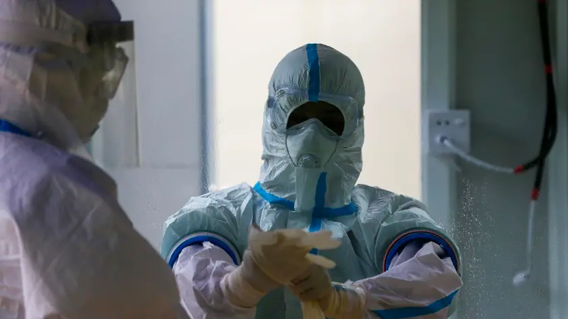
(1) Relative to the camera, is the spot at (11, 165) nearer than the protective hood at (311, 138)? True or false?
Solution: true
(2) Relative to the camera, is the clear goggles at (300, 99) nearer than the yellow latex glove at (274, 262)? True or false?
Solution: false
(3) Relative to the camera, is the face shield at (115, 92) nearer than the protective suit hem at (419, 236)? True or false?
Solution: true
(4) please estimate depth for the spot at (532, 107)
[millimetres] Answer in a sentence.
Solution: The spot at (532, 107) sits 2168 mm from the camera.
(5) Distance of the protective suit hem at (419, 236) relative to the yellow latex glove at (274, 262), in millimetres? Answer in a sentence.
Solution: The direct distance between the yellow latex glove at (274, 262) and the protective suit hem at (419, 236) works out to 409 mm.
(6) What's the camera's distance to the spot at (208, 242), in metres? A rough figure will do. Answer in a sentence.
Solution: Relative to the camera, the spot at (208, 242) sits at a depth of 1.65 m.
